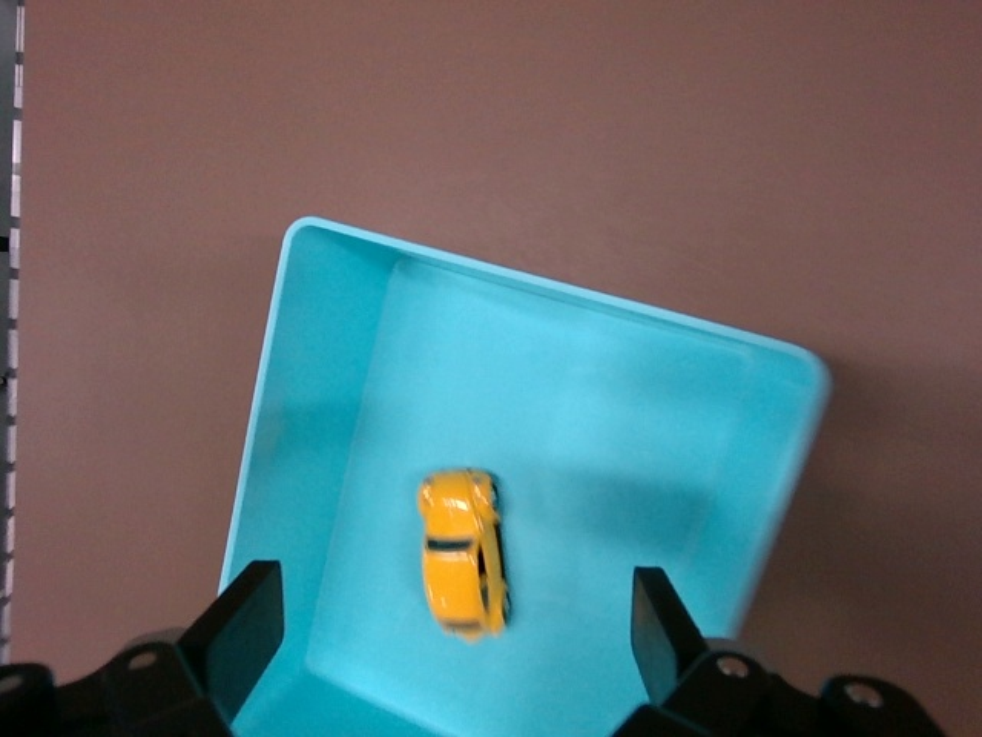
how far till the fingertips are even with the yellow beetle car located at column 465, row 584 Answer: 175 millimetres
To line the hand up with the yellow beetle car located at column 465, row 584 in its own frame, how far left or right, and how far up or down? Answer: 7 millimetres left, then 75 millimetres down
